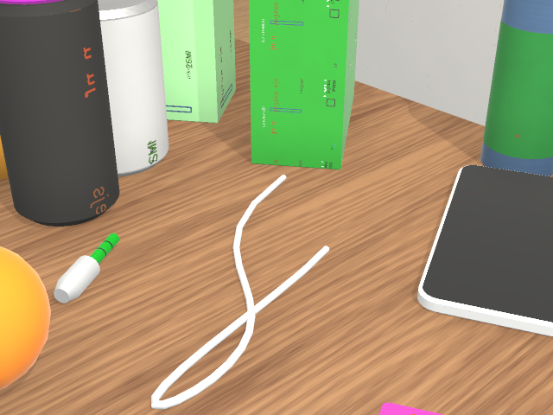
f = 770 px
Where along the depth axis is the plug at (83,271), counting from the camera? (in inches) Tell me briefly.

Depth: 15.4 in.

how much behind pixel (441,327) is pixel (237,94)
(in inches) Tell me briefly.

Something like 10.3 in.

Is pixel (200,192) less than 40 in from the camera?

Yes.

Along the viewing direction, how far away is pixel (263,9)? (in inches) Tell me briefly.

18.4 in or so.

Can you see whether pixel (499,16) or pixel (362,25) is farther from the camera? Tell me briefly.

Looks like pixel (362,25).

